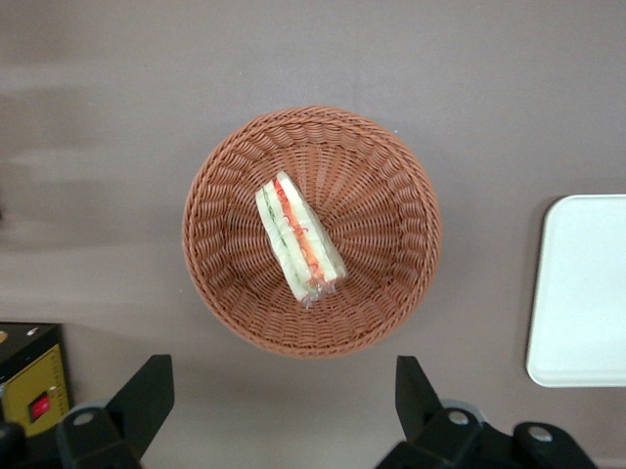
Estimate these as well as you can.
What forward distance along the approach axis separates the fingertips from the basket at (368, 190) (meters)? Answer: I'd say 0.307 m.
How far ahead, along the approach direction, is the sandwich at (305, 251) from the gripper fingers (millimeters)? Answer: It's 218 mm.
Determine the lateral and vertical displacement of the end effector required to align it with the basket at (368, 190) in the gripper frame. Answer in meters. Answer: Move the gripper 0.077 m to the right and 0.062 m up.
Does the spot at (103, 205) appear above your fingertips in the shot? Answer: Yes.
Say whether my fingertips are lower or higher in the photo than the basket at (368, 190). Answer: In the photo, the fingertips appear lower than the basket at (368, 190).
